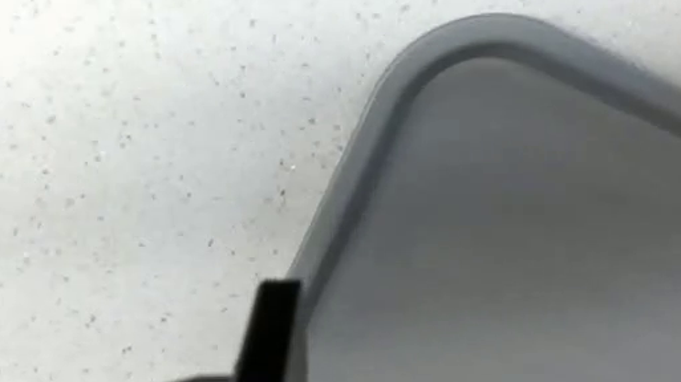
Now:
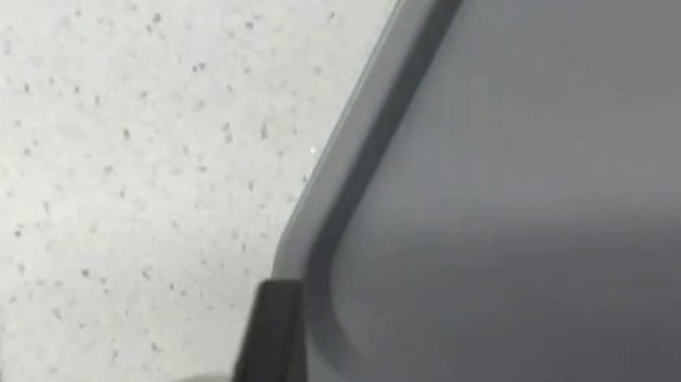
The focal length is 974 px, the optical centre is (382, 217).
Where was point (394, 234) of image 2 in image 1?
out of view
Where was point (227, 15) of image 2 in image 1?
[137, 284]
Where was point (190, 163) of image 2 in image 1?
out of view
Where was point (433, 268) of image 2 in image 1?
out of view
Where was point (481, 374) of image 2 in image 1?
out of view
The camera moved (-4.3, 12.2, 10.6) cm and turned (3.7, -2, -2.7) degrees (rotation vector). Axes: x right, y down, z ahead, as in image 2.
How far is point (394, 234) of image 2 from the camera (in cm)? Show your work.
Same point in image 1: out of view, so can't triangulate
Depth by eye ≈ 35.3 cm
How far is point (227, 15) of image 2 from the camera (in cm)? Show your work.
Same point in image 1: (137, 284)
Lens distortion: small
Corrected for the turn = (137, 284) rotated by (-3.7, 2, 2.7) degrees = (167, 336)
Shift in y = 336 - 15 = 321 px
Pixels from centre = 336 - 217 = 119 px
Depth = (focal length × move down - pixels from centre × move ahead) / shift = (974 × 12.2 - 119 × 10.6) / 321 = (11882.8 - 1261.4) / 321 = 10621.4 / 321 = 33.1 cm
